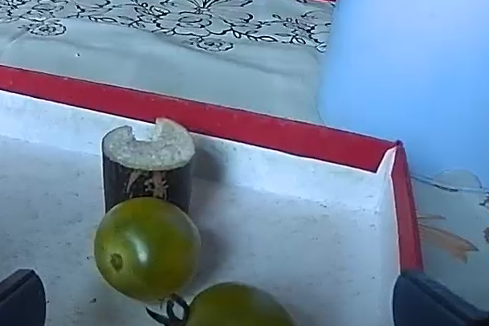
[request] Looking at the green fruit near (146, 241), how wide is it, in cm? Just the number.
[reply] 3.3
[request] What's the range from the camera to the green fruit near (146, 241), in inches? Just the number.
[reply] 7.0
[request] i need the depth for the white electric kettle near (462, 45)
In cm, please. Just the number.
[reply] 26.7
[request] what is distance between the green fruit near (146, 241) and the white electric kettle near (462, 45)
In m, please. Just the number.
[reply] 0.180
